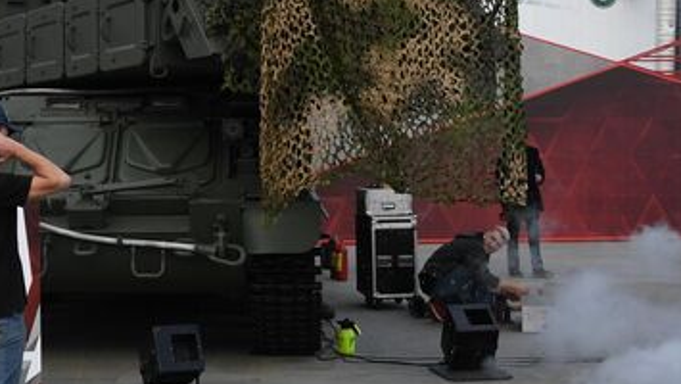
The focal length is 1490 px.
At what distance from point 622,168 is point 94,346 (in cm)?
1141

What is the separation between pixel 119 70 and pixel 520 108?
254 cm

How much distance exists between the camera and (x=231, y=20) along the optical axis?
27.3ft

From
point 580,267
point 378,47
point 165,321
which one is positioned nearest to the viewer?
point 378,47

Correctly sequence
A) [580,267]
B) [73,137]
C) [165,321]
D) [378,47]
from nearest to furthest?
1. [378,47]
2. [73,137]
3. [165,321]
4. [580,267]

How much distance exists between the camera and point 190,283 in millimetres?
9688

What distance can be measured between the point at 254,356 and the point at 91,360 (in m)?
1.10

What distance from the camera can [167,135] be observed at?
395 inches

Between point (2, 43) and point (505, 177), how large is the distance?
13.8 feet

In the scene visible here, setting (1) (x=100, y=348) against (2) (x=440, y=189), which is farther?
(1) (x=100, y=348)

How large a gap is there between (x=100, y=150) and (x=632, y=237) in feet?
38.9

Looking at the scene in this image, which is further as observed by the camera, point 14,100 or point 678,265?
point 678,265

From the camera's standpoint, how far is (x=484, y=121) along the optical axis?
8.38m

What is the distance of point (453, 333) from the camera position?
30.5ft

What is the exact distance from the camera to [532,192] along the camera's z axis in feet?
50.4

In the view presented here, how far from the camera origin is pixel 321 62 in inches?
318

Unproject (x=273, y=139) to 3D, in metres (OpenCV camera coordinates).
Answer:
(-0.37, -0.29, 8.13)

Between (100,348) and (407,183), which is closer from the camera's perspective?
(407,183)

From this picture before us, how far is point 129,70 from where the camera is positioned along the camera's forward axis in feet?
30.5

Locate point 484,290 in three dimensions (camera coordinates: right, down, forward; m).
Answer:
(1.06, 0.73, 11.09)

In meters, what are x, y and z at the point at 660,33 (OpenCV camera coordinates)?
(5.90, -2.92, 27.63)

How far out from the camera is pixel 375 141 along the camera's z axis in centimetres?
821

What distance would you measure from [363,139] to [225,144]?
2002 mm
